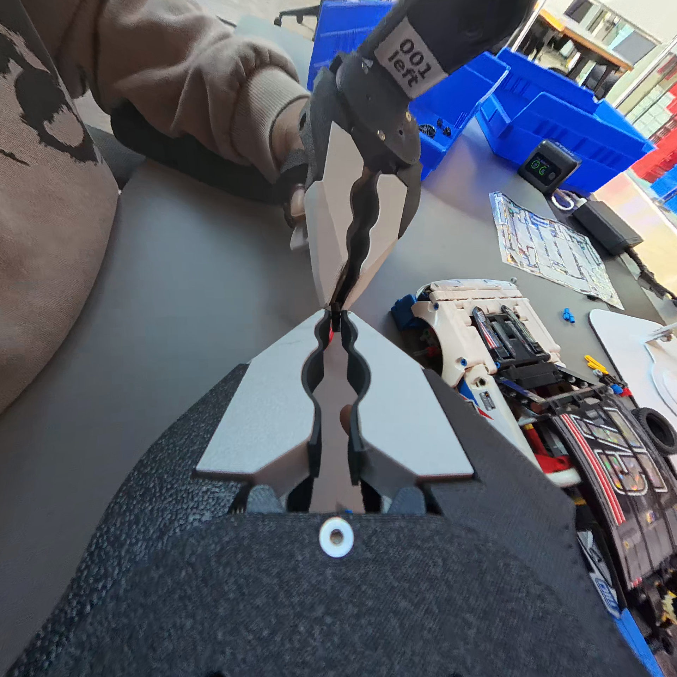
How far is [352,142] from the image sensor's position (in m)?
0.165

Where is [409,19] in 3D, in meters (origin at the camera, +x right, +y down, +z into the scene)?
(0.037, -0.169, 0.150)

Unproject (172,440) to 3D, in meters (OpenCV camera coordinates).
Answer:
(-0.041, 0.025, 0.070)

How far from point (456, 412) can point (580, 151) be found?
28.50 inches

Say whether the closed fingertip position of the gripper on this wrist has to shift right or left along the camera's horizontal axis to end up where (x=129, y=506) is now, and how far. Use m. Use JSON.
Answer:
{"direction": "left", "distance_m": 0.042}

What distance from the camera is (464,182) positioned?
17.60 inches

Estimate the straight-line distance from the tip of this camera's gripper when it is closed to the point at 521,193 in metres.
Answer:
0.526

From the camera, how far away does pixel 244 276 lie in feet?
0.764

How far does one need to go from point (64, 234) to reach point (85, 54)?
182 millimetres

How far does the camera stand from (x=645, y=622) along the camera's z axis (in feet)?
0.473

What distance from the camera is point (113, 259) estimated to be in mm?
206

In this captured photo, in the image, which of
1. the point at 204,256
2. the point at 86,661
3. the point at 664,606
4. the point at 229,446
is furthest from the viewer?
the point at 204,256

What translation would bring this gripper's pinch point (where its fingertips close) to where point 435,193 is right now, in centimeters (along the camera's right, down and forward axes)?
(13.8, -19.1, 25.0)

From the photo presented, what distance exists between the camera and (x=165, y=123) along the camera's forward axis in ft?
0.853

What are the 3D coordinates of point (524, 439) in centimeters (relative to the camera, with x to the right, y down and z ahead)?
(11.6, 6.3, 17.7)

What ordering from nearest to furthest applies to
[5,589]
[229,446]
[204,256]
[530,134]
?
[229,446], [5,589], [204,256], [530,134]

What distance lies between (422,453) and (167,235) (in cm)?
25.3

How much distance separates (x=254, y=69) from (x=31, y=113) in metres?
0.158

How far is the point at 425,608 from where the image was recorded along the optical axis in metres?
0.042

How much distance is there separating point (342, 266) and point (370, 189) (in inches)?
2.44

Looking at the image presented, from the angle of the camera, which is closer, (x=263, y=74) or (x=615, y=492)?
(x=615, y=492)

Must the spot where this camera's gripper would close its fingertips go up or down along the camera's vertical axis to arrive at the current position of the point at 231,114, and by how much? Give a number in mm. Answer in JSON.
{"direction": "up", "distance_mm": 179}

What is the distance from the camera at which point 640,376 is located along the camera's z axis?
324 millimetres

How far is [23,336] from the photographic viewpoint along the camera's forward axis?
0.491ft

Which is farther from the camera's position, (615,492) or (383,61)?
(383,61)

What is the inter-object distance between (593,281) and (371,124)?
42.5 cm

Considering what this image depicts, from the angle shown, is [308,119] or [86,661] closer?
[86,661]
